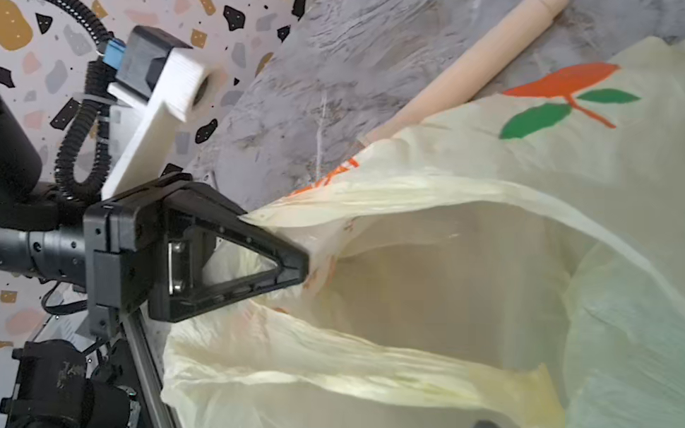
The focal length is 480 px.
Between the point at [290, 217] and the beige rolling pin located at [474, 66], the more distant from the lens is the beige rolling pin located at [474, 66].
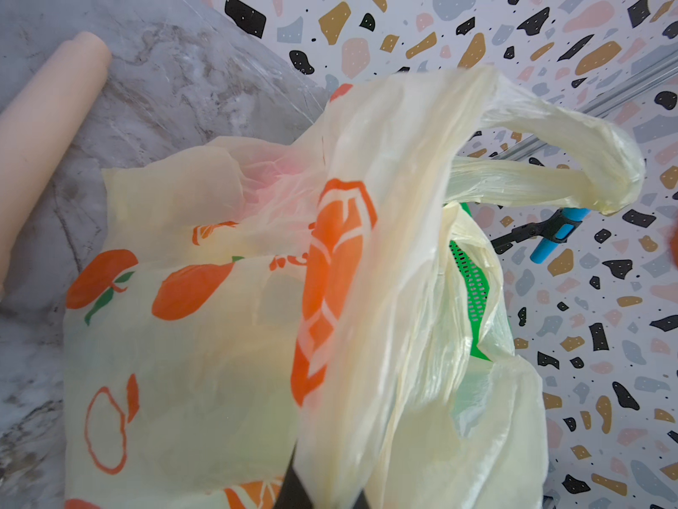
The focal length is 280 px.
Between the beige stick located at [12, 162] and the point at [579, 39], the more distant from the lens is the point at [579, 39].
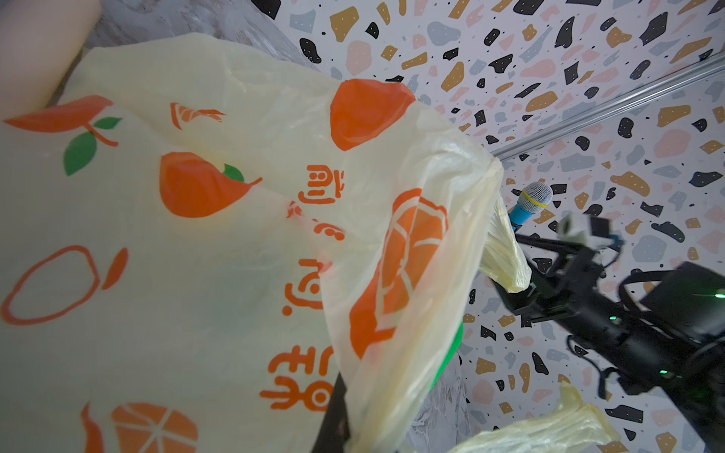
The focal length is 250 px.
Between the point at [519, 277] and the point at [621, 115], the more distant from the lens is the point at [621, 115].
